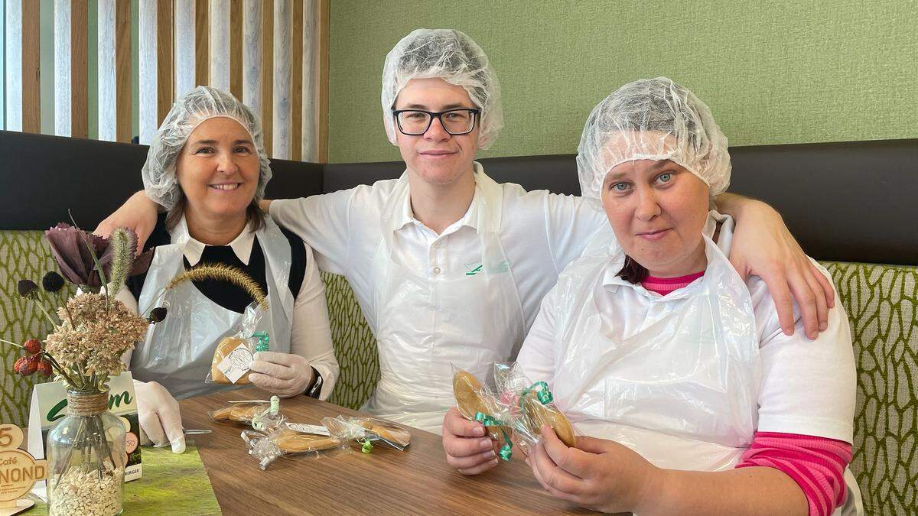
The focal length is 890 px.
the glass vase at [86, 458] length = 13.1 cm
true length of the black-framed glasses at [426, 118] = 14.9 cm
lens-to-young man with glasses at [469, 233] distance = 168.7 cm
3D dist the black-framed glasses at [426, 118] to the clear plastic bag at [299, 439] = 68.2 cm
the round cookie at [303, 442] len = 8.5 cm
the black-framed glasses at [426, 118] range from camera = 161.7 cm
